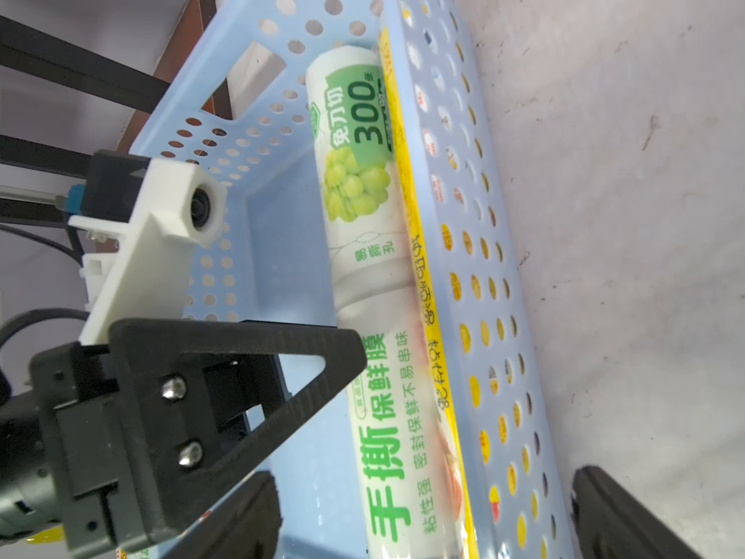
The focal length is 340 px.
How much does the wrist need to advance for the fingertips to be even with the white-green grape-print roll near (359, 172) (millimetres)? Approximately 107 mm
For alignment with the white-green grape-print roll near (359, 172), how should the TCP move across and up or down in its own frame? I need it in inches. 1.2 in to the left, 2.6 in up
